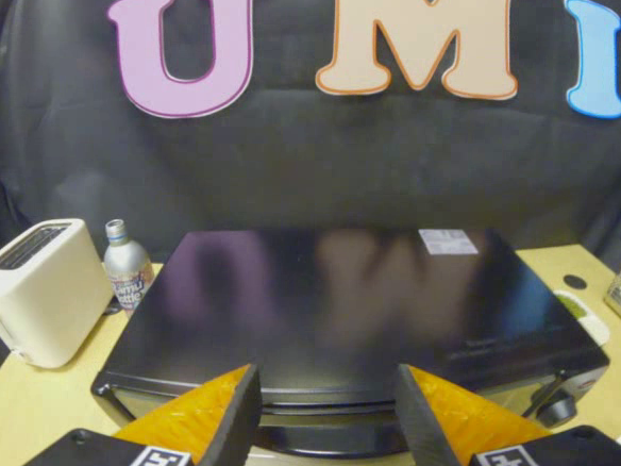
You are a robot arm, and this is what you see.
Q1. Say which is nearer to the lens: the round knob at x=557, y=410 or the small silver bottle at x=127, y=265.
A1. round knob

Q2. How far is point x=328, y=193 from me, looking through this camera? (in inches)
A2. 24.2

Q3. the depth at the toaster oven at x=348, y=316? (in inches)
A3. 8.8

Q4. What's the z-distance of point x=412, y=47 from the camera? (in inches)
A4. 18.3

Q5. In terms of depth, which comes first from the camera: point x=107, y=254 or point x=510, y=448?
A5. point x=510, y=448

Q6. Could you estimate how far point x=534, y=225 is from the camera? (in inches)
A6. 25.0

